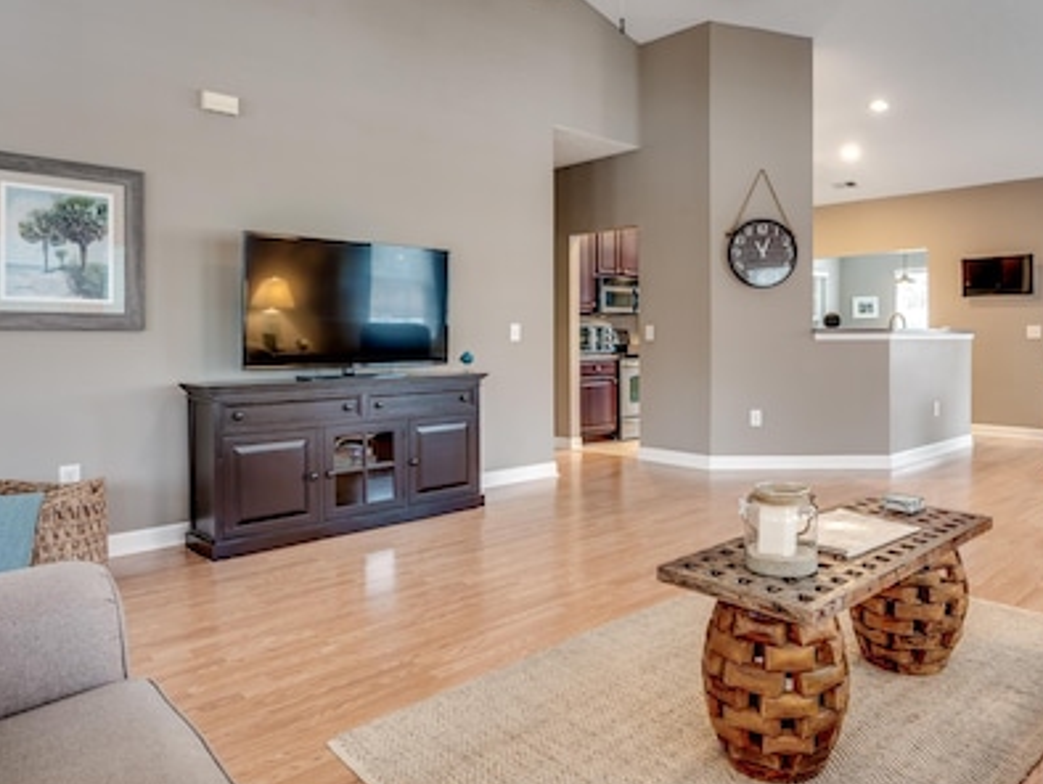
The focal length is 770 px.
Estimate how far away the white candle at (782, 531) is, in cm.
194.7
